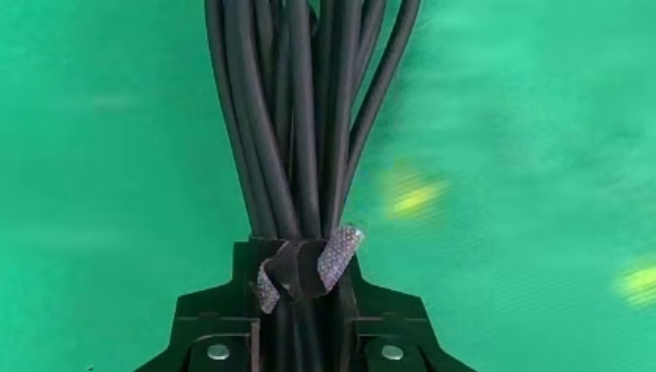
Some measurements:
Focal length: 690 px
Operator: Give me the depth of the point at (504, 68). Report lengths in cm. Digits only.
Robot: 18.2
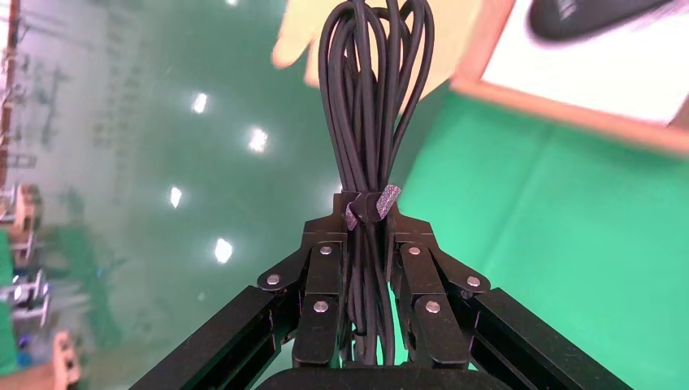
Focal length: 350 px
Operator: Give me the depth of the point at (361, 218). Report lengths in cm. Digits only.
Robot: 14.4
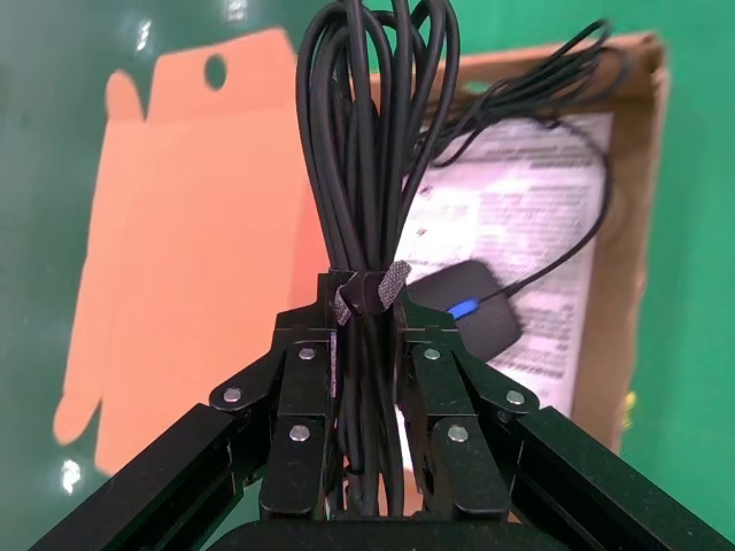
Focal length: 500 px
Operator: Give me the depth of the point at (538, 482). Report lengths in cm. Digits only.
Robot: 9.9
